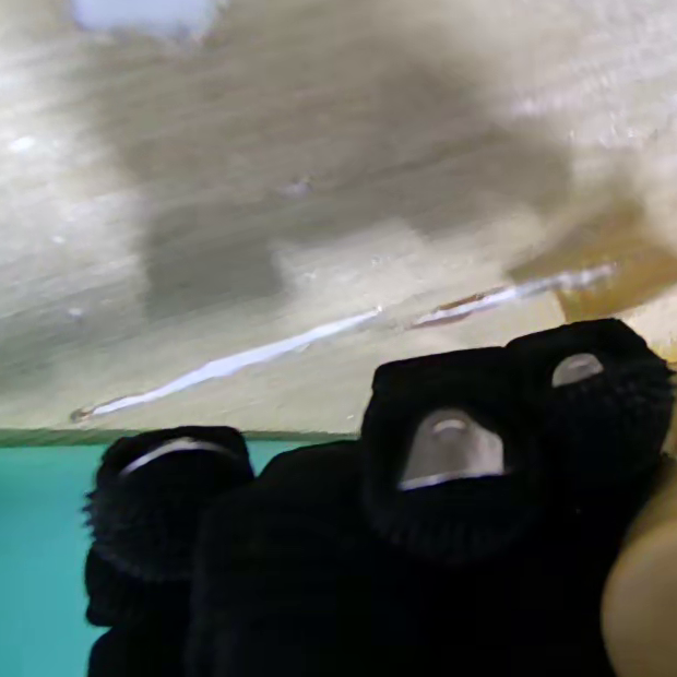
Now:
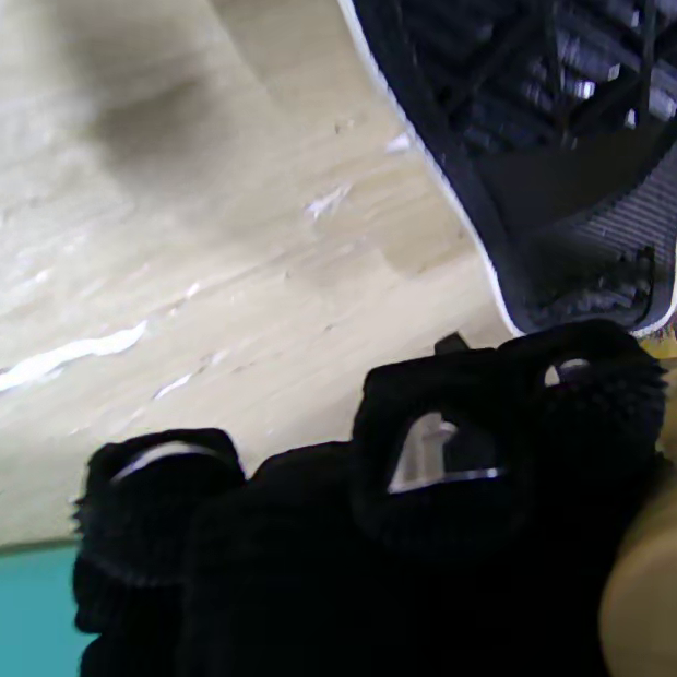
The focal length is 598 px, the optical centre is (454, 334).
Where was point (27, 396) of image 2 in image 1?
[489, 316]
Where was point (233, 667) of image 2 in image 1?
on the gripper
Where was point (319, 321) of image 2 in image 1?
out of view
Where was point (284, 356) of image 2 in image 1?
[668, 311]
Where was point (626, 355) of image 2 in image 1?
on the gripper
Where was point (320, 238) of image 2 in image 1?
out of view
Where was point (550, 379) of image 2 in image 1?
on the gripper
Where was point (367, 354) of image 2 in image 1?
out of view
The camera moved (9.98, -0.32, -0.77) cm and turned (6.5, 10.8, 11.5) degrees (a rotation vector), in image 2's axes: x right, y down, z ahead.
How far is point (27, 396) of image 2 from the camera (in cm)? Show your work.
Same point in image 1: (489, 316)
Lens distortion: small
With the camera's turn undone = (489, 316) rotated by (-6.5, -10.8, -11.5) degrees = (379, 389)
Parallax in x = 379 − 27 = 352 px
Pixels from centre = 379 − 454 = -75 px
Depth = (focal length × move right − pixels from centre × move ahead) ÷ parallax = (598 × 9.98 − (-75) × (-0.77)) ÷ 352 = (5968.04 − 57.75) ÷ 352 = 5910.29 ÷ 352 = 16.8 cm
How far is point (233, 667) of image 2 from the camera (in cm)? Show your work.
Same point in image 1: it moves with the camera, so can't triangulate
Depth by eye ≈ 6.7 cm
